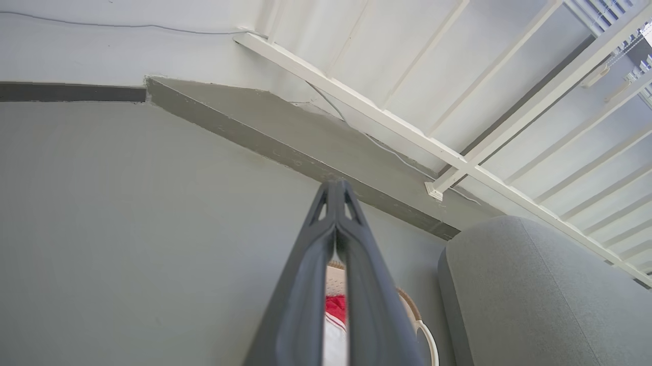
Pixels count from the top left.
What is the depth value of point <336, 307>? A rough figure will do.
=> Point <336, 307> has a depth from the camera of 47 cm.
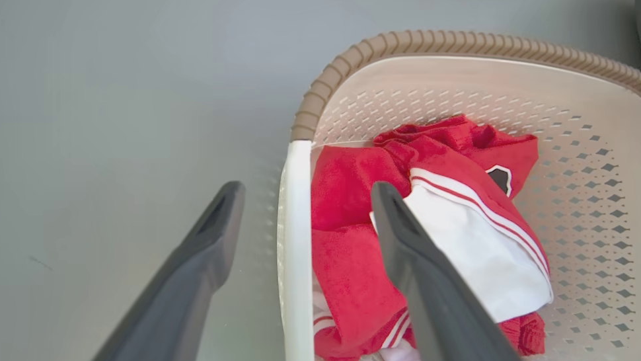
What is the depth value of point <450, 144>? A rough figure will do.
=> Point <450, 144> has a depth from the camera of 22 cm.
